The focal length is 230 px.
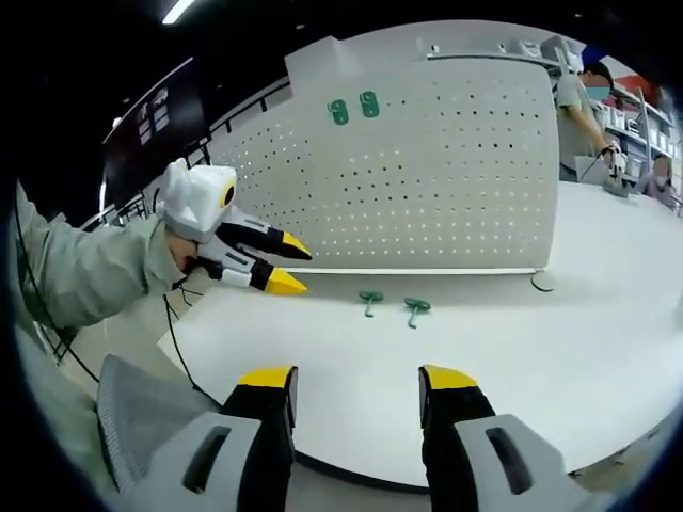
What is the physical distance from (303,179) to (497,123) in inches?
13.74

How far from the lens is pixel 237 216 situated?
249 mm

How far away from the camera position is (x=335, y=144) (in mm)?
340

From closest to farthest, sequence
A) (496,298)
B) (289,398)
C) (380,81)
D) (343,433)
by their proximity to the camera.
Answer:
(289,398)
(343,433)
(380,81)
(496,298)

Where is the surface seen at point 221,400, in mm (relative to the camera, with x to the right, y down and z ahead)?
(-202, 210, 251)

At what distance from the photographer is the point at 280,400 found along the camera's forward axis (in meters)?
0.069

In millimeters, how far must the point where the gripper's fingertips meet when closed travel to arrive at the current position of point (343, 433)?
155

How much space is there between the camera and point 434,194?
0.332 meters

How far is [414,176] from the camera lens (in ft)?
1.075

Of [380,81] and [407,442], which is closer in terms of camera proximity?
[407,442]

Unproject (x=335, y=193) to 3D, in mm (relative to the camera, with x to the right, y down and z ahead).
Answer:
(-34, -124, 392)

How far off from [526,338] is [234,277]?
373 millimetres

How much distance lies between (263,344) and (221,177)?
0.283 meters

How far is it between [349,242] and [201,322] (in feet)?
1.333

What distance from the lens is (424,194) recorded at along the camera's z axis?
0.338 metres

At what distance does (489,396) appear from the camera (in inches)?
7.43

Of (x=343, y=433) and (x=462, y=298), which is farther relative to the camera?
(x=462, y=298)

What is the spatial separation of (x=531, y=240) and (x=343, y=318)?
0.358 meters

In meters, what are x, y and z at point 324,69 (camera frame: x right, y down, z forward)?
(-0.363, -2.381, 2.017)

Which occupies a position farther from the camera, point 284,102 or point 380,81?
point 284,102

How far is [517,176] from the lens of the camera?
26.1 cm

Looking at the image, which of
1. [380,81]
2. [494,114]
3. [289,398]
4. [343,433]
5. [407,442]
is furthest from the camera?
[380,81]

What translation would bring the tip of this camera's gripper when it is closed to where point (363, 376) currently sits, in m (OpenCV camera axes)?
(0.000, 0.091, 0.137)

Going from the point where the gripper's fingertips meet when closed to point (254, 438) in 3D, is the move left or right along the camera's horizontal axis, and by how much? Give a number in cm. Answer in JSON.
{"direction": "left", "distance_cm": 4.0}

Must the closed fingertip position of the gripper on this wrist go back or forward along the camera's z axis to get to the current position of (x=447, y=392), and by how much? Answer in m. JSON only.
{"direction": "back", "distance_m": 0.057}

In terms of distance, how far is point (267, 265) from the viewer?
236 mm

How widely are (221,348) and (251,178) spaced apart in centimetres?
36.0
